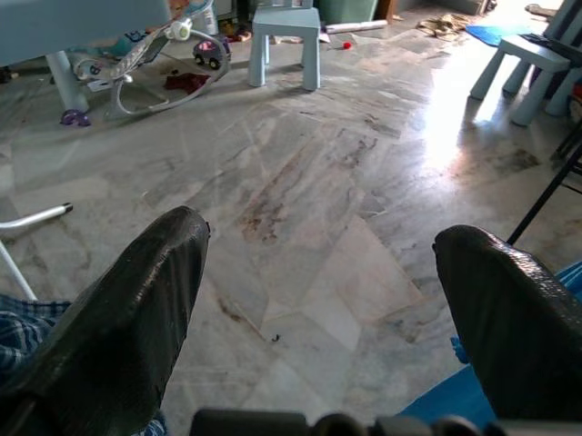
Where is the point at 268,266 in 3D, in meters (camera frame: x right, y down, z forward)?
(-0.065, 0.139, 1.009)

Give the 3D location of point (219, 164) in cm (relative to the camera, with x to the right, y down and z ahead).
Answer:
(-25.2, -17.5, 128.3)

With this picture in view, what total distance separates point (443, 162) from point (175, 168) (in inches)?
37.81

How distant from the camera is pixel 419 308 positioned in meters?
0.95

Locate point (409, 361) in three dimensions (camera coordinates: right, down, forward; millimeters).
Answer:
(273, 340, 863)

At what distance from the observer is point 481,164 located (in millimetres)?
1377

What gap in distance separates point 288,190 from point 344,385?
618mm

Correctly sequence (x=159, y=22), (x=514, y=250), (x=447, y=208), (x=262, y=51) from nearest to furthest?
(x=514, y=250)
(x=159, y=22)
(x=447, y=208)
(x=262, y=51)

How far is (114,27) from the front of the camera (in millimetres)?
332

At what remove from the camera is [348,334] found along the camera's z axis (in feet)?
2.94

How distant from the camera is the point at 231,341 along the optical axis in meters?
0.86

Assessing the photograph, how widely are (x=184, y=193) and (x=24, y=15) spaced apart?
90.6 centimetres

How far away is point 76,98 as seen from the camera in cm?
138.7

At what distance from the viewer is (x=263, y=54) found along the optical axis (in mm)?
1581

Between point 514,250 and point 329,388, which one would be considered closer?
point 514,250

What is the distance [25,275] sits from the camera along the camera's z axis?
0.94 meters

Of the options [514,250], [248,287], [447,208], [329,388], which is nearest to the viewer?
[514,250]

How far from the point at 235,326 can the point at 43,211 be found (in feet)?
2.27

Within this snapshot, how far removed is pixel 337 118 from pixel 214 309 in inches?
37.64

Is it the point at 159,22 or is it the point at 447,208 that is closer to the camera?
the point at 159,22

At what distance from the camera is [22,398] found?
50 mm

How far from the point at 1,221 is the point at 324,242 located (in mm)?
925

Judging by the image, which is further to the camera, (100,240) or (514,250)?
(100,240)
